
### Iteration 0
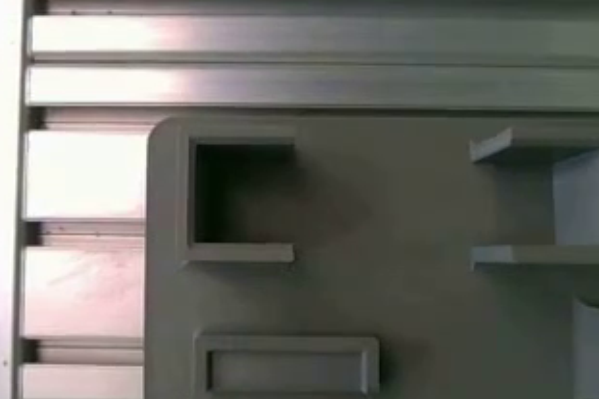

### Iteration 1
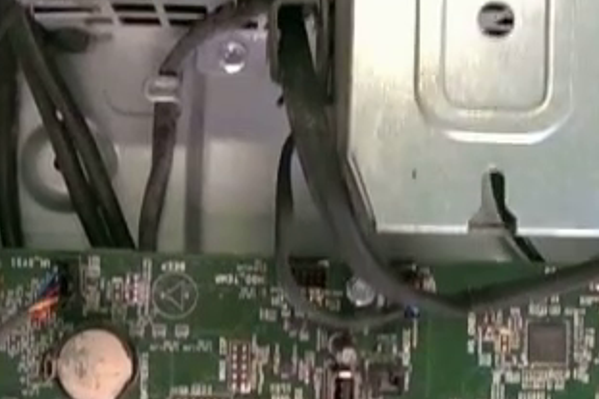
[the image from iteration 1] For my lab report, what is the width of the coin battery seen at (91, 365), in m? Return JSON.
{"estimate_m": 0.020}
